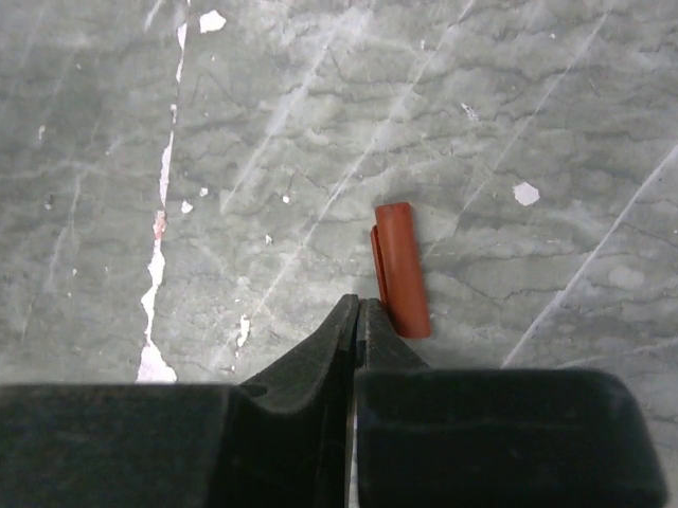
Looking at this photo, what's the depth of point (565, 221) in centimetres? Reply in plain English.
From the lens, point (565, 221) is about 13.4 centimeters away.
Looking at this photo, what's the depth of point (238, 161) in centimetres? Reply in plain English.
From the lens, point (238, 161) is about 15.4 centimeters away.
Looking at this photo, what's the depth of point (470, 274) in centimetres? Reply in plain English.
From the lens, point (470, 274) is about 14.3 centimeters away.
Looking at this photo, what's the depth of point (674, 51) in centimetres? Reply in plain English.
From the lens, point (674, 51) is about 11.9 centimeters away.
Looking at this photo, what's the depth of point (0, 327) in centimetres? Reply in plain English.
From the lens, point (0, 327) is about 18.9 centimeters away.
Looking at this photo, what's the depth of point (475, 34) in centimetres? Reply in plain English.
From the lens, point (475, 34) is about 13.1 centimeters away.
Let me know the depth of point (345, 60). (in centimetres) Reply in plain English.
The range from the camera to point (345, 60) is 14.1 centimeters.
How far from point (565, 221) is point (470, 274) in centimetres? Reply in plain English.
The distance of point (470, 274) from point (565, 221) is about 3.3 centimeters.
